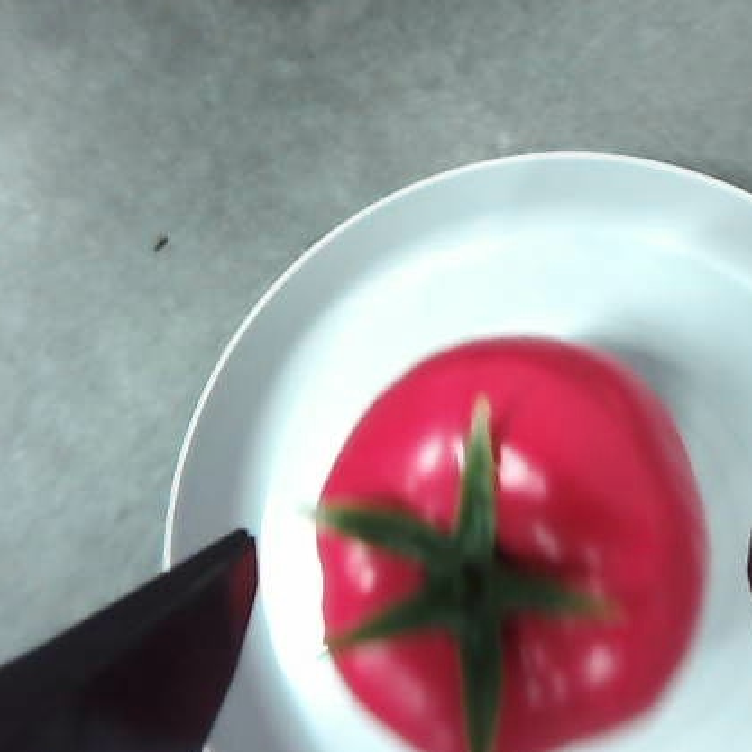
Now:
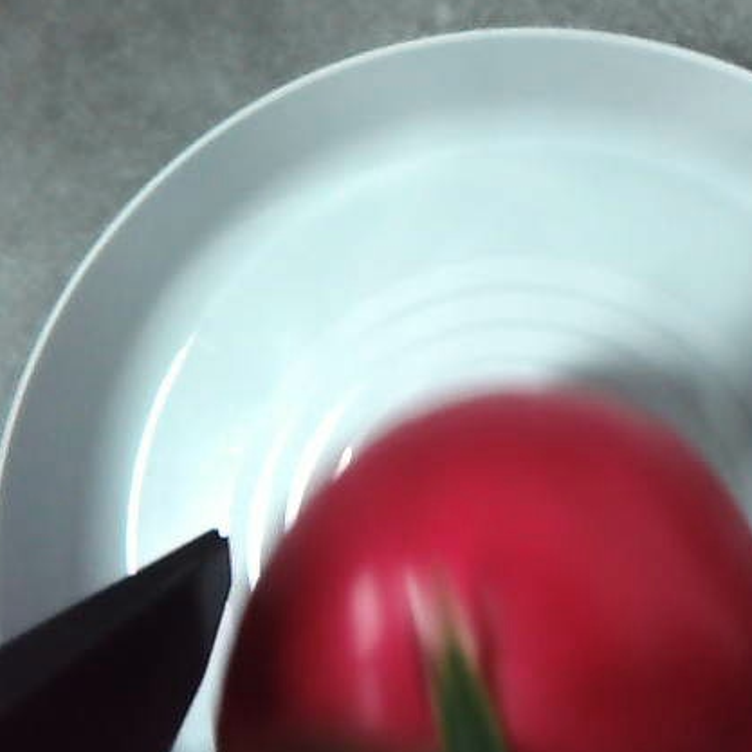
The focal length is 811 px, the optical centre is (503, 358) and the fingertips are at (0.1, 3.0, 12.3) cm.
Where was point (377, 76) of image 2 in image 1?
[456, 187]
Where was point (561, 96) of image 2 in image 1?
[588, 198]
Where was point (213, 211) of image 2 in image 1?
[338, 282]
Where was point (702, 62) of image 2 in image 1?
[688, 174]
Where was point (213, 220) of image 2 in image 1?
[338, 288]
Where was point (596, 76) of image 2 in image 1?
[613, 184]
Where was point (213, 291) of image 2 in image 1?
[332, 339]
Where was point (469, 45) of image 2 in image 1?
[521, 165]
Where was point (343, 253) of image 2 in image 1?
[425, 310]
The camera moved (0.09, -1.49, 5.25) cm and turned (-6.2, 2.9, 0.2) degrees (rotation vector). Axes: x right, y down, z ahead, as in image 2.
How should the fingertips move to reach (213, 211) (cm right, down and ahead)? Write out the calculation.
Match in image 1: (338, 282)
Lens distortion: small
Corrected for the turn = (338, 282) rotated by (6.2, -2.9, -0.2) degrees = (291, 191)
Parallax in x = 291 − 213 = 78 px
Pixels from centre = 291 − 503 = -212 px
Depth = (focal length × move right − pixels from centre × move ahead) ÷ parallax = (811 × 0.09 − (-212) × 5.25) ÷ 78 = (72.99 − (-1113)) ÷ 78 = 1185.99 ÷ 78 = 15.2 cm
Right of the camera = (x − centre x) × depth ÷ focal length = (213 − 503) × 15.2 ÷ 811 = -5.4 cm
Down from the camera = (y − centre y) × depth ÷ focal length = (211 − 358) × 15.2 ÷ 811 = -2.8 cm
From the fingertips = (right, down, depth) − fingertips = (-5.4, -2.8, 15.2) − (0.1, 3.0, 12.3) = (-5.5, -5.8, 2.9) cm
Between the fingers? no
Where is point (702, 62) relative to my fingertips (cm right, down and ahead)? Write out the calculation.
Match in image 1: (688, 174)
Lens distortion: small
Corrected for the turn = (688, 174) rotated by (6.2, -2.9, -0.2) degrees = (649, 81)
Parallax in x = 649 − 702 = -53 px
Pixels from centre = 649 − 503 = 146 px
Depth = (focal length × move right − pixels from centre × move ahead) ÷ parallax = (811 × 0.09 − 146 × 5.25) ÷ (-53) = (72.99 − 766.5) ÷ (-53) = -693.51 ÷ (-53) = 13.1 cm
Right of the camera = (x − centre x) × depth ÷ focal length = (702 − 503) × 13.1 ÷ 811 = 3.2 cm
Down from the camera = (y − centre y) × depth ÷ focal length = (62 − 358) × 13.1 ÷ 811 = -4.8 cm
From the fingertips = (right, down, depth) − fingertips = (3.2, -4.8, 13.1) − (0.1, 3.0, 12.3) = (3.1, -7.8, 0.8) cm
Between the fingers? no
